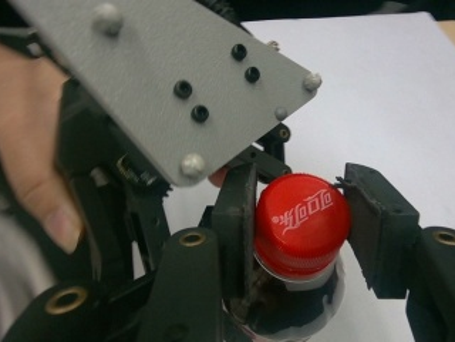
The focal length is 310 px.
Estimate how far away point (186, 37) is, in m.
0.065
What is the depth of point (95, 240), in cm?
9.1
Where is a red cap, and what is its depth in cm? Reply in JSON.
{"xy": [303, 213], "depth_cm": 10.9}
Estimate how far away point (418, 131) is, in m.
0.381
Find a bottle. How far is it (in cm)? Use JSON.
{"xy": [289, 305], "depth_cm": 12.7}
